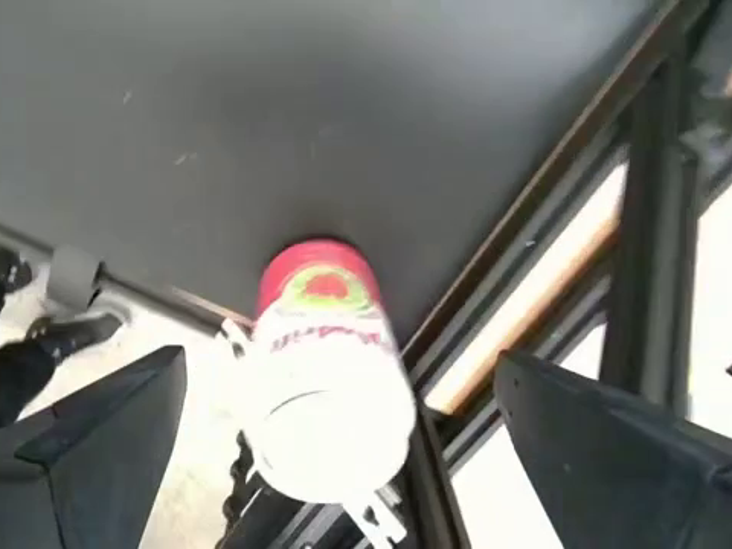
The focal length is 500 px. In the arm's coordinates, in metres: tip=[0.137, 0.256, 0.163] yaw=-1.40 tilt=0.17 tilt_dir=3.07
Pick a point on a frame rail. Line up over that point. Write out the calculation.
Frame rail: pixel (638, 229)
Where the gripper would land: (330, 148)
Offset right in the picture ~ 0.115 m
Offset up in the picture ~ -0.006 m
Picture right, in the arm's axes = (cos(yaw), sin(yaw)) = (cos(-1.40), sin(-1.40)) = (0.170, -0.985)
Picture up, in the arm's axes = (-sin(yaw), cos(yaw)) = (0.985, 0.170)
Move = offset right * picture right + offset up * picture up = 0.115 * (0.170, -0.985) + (-0.006) * (0.985, 0.170) = (0.014, -0.114) m
Goal = tip + move = (0.137, 0.256) + (0.014, -0.114) = (0.151, 0.142) m
Length of the move = sqrt(0.014**2 + (-0.114)**2) = 0.115 m
Lined up to begin with (within 0.02 m)? 0.115 >= 0.02, so no
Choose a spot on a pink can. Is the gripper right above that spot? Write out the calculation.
Pink can: pixel (325, 366)
Where the gripper would land: (330, 148)
Offset right in the picture ~ -0.002 m
Offset up in the picture ~ -0.042 m
Picture right, in the arm's axes = (cos(yaw), sin(yaw)) = (cos(-1.40), sin(-1.40)) = (0.170, -0.985)
Picture up, in the arm's axes = (-sin(yaw), cos(yaw)) = (0.985, 0.170)
Move = offset right * picture right + offset up * picture up = -0.002 * (0.170, -0.985) + (-0.042) * (0.985, 0.170) = (-0.042, -0.005) m
Goal = tip + move = (0.137, 0.256) + (-0.042, -0.005) = (0.095, 0.251) m
Length of the move = sqrt((-0.042)**2 + (-0.005)**2) = 0.042 m
Lined up (within 0.02 m)? 0.042 >= 0.02, so no
